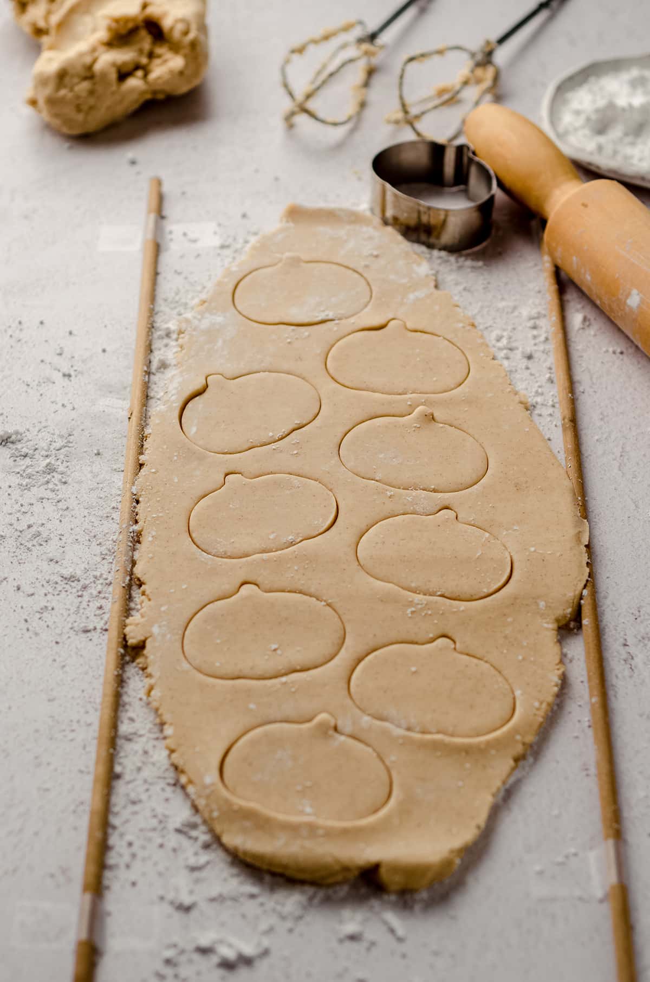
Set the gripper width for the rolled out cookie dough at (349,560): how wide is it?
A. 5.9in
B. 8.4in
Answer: B
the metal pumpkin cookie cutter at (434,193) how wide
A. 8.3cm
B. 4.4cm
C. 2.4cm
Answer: A
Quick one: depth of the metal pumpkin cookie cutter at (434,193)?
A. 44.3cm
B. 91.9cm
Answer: B
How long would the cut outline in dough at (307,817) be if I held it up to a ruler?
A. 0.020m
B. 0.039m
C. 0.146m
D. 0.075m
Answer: D
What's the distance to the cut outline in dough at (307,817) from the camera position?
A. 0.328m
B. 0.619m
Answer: B
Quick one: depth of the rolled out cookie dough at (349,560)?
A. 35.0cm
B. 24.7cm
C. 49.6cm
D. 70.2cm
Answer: D
